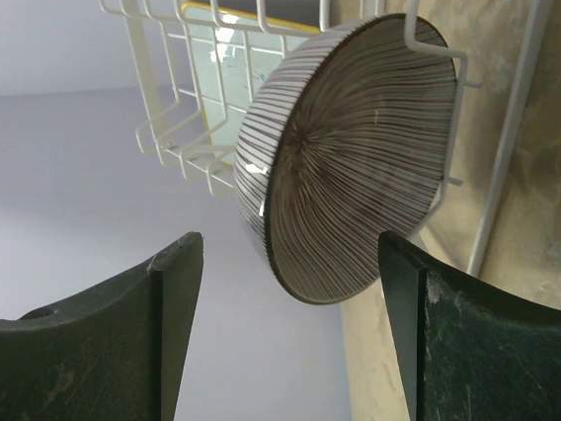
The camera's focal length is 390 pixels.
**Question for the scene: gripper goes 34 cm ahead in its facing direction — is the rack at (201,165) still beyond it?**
No.

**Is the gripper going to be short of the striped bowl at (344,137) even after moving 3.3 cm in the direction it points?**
Yes.

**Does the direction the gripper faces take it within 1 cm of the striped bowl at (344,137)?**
No.

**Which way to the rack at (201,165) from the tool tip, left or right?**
Left.

